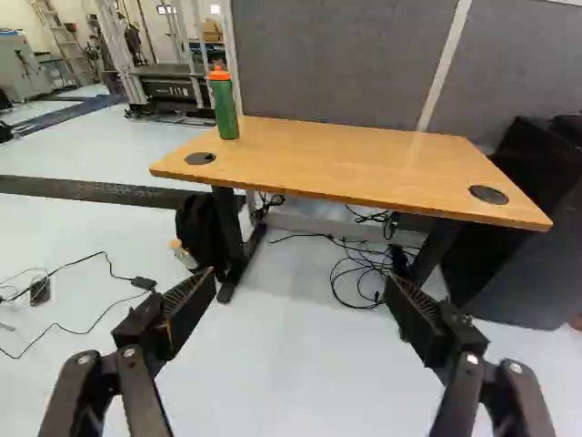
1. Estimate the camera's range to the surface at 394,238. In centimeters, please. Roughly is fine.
Close to 136 centimeters.
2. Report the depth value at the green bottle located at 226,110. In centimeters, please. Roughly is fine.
Roughly 76 centimeters.
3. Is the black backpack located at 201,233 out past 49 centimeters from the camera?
yes
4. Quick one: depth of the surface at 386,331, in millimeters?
Roughly 994 millimeters from the viewpoint.
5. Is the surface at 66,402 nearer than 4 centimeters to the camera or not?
no
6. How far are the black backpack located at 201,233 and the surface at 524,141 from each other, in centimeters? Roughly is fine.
Best guess: 142 centimeters.
